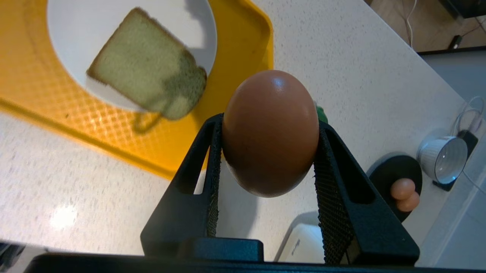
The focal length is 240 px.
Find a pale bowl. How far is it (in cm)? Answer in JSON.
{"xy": [444, 159], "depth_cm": 60.1}
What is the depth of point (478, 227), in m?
0.686
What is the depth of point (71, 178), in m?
0.338
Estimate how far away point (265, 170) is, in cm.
10.2
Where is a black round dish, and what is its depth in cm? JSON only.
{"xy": [394, 174], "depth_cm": 59.0}
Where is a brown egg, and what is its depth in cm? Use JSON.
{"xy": [270, 132], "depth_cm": 9.7}
